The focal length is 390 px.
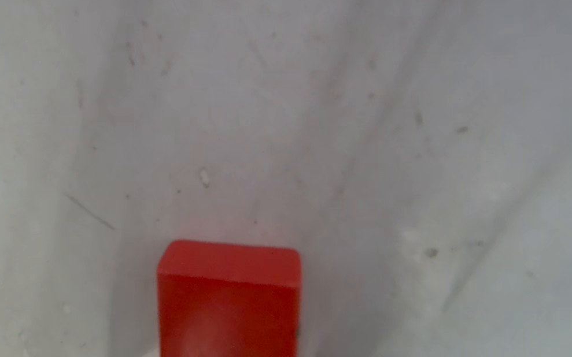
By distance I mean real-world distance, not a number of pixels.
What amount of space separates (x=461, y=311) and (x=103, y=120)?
0.288 feet

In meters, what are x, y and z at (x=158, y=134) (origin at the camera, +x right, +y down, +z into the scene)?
(-0.029, -0.009, 0.083)

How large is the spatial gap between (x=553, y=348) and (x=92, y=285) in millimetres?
105

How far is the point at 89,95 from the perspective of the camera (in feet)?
0.27

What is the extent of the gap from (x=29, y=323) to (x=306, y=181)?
0.08 m

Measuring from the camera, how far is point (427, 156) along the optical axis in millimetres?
85

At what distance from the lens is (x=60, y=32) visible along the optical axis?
7.7 cm

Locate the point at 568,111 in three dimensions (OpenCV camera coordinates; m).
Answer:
(0.049, -0.011, 0.084)

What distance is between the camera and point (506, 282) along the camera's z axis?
0.09m

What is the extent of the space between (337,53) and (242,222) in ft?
0.13

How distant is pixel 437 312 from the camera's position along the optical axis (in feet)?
0.31

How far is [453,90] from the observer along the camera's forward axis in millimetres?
82

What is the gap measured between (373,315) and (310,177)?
0.03m

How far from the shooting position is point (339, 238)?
8.9 cm

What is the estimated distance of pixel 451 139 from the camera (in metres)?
0.08

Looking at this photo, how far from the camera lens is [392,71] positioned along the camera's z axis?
3.20 inches

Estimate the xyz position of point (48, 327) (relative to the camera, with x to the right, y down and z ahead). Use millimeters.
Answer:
(-65, 39, 96)
